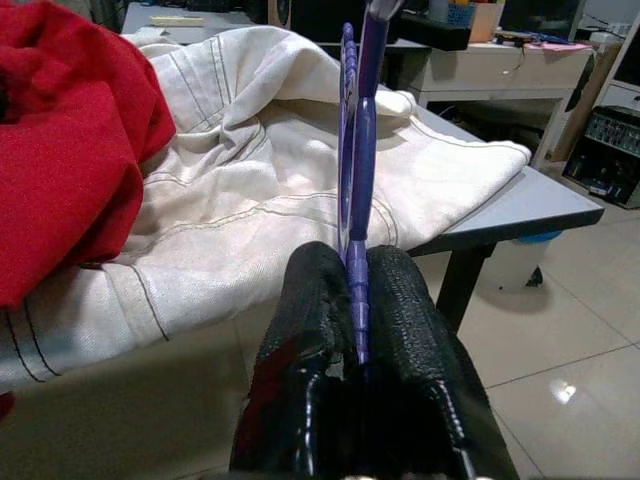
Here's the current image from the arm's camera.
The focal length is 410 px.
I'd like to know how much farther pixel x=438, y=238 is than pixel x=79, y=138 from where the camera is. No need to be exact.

8 cm

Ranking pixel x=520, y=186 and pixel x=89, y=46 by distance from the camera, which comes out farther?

pixel x=520, y=186

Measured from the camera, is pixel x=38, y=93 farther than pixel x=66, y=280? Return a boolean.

true

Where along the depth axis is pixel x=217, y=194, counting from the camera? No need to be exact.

27 cm

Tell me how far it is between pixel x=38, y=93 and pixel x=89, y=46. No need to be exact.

5 cm

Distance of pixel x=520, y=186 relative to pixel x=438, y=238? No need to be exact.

12 cm

